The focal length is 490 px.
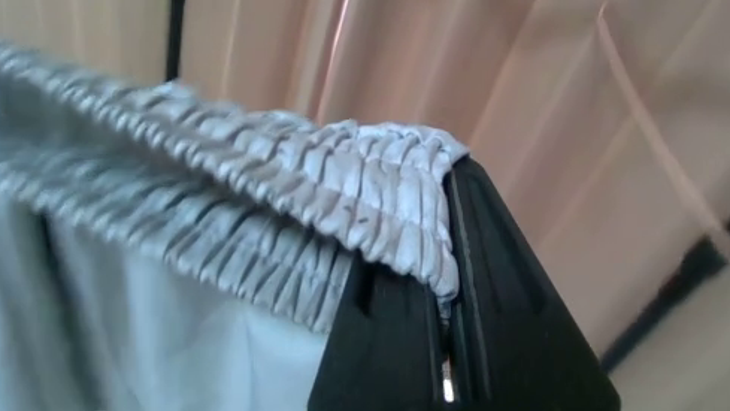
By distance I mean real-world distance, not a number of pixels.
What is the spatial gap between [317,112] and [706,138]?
1.945 feet

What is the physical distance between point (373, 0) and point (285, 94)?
0.254 meters

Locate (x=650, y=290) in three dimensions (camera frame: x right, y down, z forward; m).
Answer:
(0.450, 0.134, 0.734)

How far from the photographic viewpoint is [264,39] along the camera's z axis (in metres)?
0.805

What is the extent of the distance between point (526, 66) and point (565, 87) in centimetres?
6.1

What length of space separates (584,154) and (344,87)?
0.385 metres

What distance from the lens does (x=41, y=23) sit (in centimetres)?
107.1

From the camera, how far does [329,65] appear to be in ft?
2.601

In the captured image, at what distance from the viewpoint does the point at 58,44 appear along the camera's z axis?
3.575 feet

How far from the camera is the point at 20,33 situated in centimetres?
109.4

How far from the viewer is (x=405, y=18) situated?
0.705 m

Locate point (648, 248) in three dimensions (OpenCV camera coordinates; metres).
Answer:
(0.428, 0.066, 0.700)

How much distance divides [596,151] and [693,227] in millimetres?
178

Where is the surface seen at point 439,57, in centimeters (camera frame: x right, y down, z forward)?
(11.2, -21.9, 70.3)

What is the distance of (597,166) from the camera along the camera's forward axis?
668mm

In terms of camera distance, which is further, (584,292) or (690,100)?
(584,292)

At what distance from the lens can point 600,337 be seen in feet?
2.686

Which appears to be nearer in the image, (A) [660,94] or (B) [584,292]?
(A) [660,94]

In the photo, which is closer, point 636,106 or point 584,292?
point 636,106

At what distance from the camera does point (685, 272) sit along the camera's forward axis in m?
0.693

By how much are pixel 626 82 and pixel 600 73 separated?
0.112 ft
